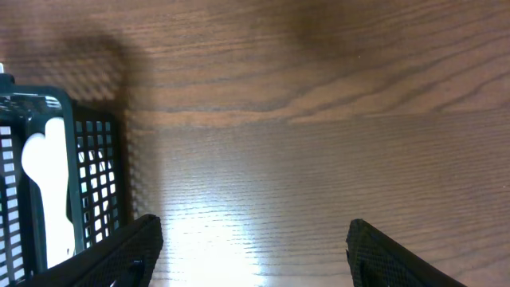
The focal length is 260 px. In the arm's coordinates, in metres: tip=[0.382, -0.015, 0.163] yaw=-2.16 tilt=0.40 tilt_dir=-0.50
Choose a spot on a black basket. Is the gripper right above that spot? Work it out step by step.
Black basket: at (85, 164)
Going straight down, the gripper lands at: (259, 170)
Offset right in the image ≈ -0.137 m
Offset up in the image ≈ 0.012 m
Image right, in the arm's axes = (cos(yaw), sin(yaw)) = (cos(-2.16), sin(-2.16)) = (-0.556, -0.831)
Image up, in the arm's axes = (-sin(yaw), cos(yaw)) = (0.831, -0.556)
Move = offset right × image right + offset up × image up = -0.137 × (-0.556, -0.831) + 0.012 × (0.831, -0.556) = (0.086, 0.107) m
New position = tip + move = (0.382, -0.015) + (0.086, 0.107) = (0.468, 0.092) m
Length of the move = √(0.086² + 0.107²) = 0.137 m
Lined up (within 0.02 m)? 0.137 ≥ 0.02, so no
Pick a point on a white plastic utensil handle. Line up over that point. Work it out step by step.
White plastic utensil handle: at (45, 151)
Going straight down, the gripper lands at: (259, 170)
Offset right in the image ≈ -0.221 m
Offset up in the image ≈ 0.018 m
Image right, in the arm's axes = (cos(yaw), sin(yaw)) = (cos(-2.16), sin(-2.16)) = (-0.556, -0.831)
Image up, in the arm's axes = (-sin(yaw), cos(yaw)) = (0.831, -0.556)
Move = offset right × image right + offset up × image up = -0.221 × (-0.556, -0.831) + 0.018 × (0.831, -0.556) = (0.138, 0.174) m
New position = tip + move = (0.382, -0.015) + (0.138, 0.174) = (0.520, 0.159) m
Length of the move = √(0.138² + 0.174²) = 0.222 m
Lined up before moving (within 0.02 m)? 0.222 ≥ 0.02, so no
